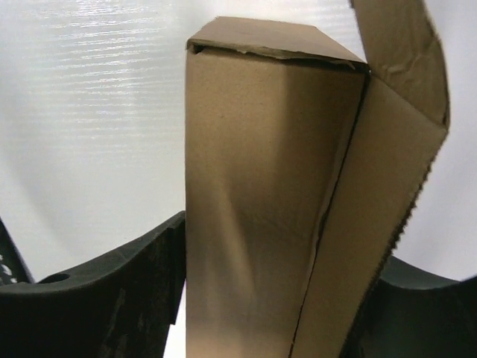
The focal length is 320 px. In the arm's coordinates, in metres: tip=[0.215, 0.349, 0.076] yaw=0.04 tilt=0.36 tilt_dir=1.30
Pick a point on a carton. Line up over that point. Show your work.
Carton: at (265, 187)
Spot straight below the gripper: (254, 218)
Gap right in the picture ≈ 0.002 m
Gap up in the picture ≈ 0.039 m
Picture right, in the arm's axes = (cos(yaw), sin(yaw)) = (cos(0.04), sin(0.04)) = (0.999, 0.040)
Picture up, in the arm's axes = (-sin(yaw), cos(yaw)) = (-0.040, 0.999)
Move = gap right · picture right + gap up · picture up = 0.002 · (0.999, 0.040) + 0.039 · (-0.040, 0.999) = (0.000, 0.039) m
Target = tip + move = (0.215, 0.349) + (0.000, 0.039) = (0.215, 0.388) m
Length of the move = √(0.000² + 0.039²) = 0.039 m
Lined up before the move (within 0.02 m)? 0.039 ≥ 0.02, so no
